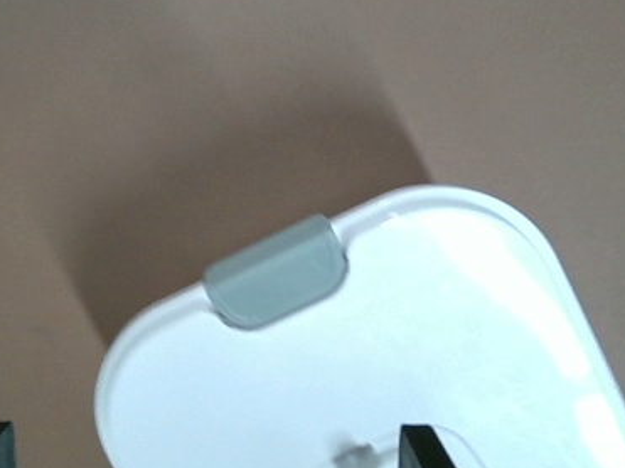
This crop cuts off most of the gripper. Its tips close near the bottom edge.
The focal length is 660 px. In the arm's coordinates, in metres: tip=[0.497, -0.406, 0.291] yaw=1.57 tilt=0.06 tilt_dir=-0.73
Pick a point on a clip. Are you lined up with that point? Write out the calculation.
Clip: at (277, 273)
Going straight down, the gripper lands at: (238, 307)
Offset right in the picture ≈ 0.019 m
Offset up in the picture ≈ 0.016 m
Picture right, in the arm's axes = (cos(yaw), sin(yaw)) = (cos(1.57), sin(1.57)) = (0.001, 1.000)
Picture up, in the arm's axes = (-sin(yaw), cos(yaw)) = (-1.000, 0.001)
Move = offset right · picture right + offset up · picture up = 0.019 · (0.001, 1.000) + 0.016 · (-1.000, 0.001) = (-0.016, 0.019) m
Target = tip + move = (0.497, -0.406) + (-0.016, 0.019) = (0.481, -0.387) m
Length of the move = √((-0.016)² + 0.019²) = 0.025 m
Lined up (within 0.02 m)? 0.025 ≥ 0.02, so no
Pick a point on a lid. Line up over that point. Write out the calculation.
Lid: at (462, 307)
Going straight down, the gripper lands at: (238, 307)
Offset right in the picture ≈ 0.104 m
Offset up in the picture ≈ -0.002 m
Picture right, in the arm's axes = (cos(yaw), sin(yaw)) = (cos(1.57), sin(1.57)) = (0.001, 1.000)
Picture up, in the arm's axes = (-sin(yaw), cos(yaw)) = (-1.000, 0.001)
Move = offset right · picture right + offset up · picture up = 0.104 · (0.001, 1.000) + (-0.002) · (-1.000, 0.001) = (0.002, 0.104) m
Target = tip + move = (0.497, -0.406) + (0.002, 0.104) = (0.499, -0.302) m
Length of the move = √(0.002² + 0.104²) = 0.104 m
Lined up already (within 0.02 m)? 0.104 ≥ 0.02, so no
